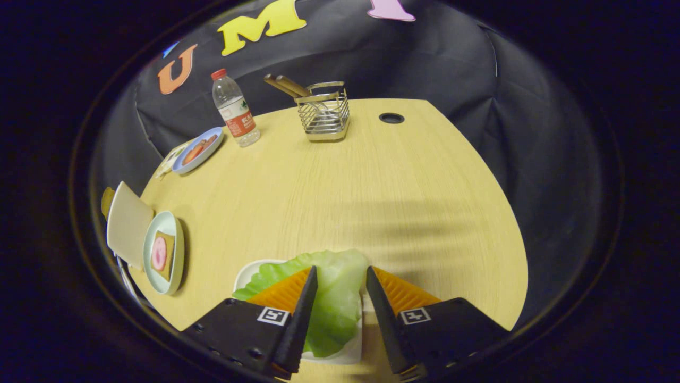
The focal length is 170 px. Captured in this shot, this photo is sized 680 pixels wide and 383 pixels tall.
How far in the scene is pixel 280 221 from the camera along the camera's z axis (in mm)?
199

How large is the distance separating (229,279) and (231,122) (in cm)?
33.6

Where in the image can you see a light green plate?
[178, 249]

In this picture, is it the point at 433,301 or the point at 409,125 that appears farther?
the point at 409,125

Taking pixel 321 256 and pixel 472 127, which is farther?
pixel 472 127

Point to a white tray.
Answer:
(248,272)

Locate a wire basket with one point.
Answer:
(323,111)

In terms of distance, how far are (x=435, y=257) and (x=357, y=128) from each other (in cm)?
28.5

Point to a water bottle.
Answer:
(234, 109)

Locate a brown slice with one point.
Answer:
(107,202)

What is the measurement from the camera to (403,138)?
0.924 ft

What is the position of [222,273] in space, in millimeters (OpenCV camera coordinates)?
(-153, 114, 149)

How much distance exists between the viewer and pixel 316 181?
0.238 m

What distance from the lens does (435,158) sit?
0.243 metres

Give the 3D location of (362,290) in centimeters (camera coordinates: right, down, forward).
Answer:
(1.6, 10.4, 13.7)

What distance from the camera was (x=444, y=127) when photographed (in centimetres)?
29.7

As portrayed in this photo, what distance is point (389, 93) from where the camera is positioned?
0.515 m

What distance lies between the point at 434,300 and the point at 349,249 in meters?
0.106

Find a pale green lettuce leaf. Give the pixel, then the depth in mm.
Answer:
(337, 298), 120 mm

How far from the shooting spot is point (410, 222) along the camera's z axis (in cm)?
18.3

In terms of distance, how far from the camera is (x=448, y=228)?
0.170 meters

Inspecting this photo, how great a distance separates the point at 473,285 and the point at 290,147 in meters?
0.376
